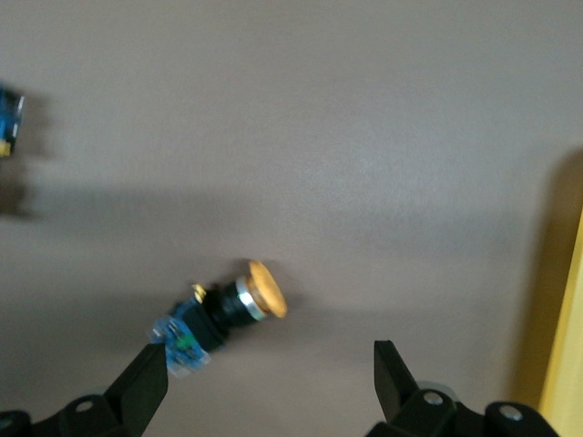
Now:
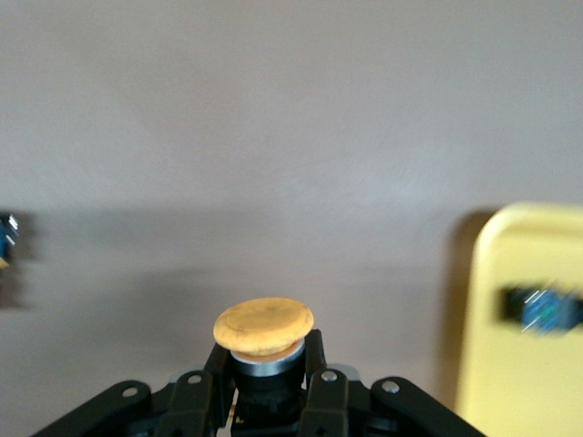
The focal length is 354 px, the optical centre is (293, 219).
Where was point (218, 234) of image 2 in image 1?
[281, 147]
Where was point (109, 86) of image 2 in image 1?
out of view
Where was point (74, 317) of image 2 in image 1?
[92, 235]
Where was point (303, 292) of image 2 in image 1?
[378, 229]
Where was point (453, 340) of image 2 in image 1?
[542, 302]
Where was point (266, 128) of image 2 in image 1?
[352, 20]
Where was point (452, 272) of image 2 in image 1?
[550, 221]
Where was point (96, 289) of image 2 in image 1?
[122, 203]
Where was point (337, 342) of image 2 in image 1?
[411, 294]
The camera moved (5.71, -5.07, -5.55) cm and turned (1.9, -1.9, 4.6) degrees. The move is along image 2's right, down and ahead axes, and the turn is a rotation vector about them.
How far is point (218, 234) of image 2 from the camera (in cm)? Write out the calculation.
Same point in image 1: (281, 147)
Lens distortion: small
Corrected for the turn = (281, 147) rotated by (-1.9, 1.9, -4.6) degrees = (288, 160)
Parallax in y = 160 - 234 = -74 px
Pixels from centre = 160 - 219 = -59 px
Depth = (focal length · move down - pixels from centre · move ahead) / parallax = (354 · (-5.07) - (-59) · (-5.55)) / (-74) = (-1794.78 - 327.45) / (-74) = -2122.23 / (-74) = 28.7 cm
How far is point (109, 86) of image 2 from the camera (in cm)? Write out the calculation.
Same point in image 1: out of view, so can't triangulate
Depth by eye ≈ 27.3 cm
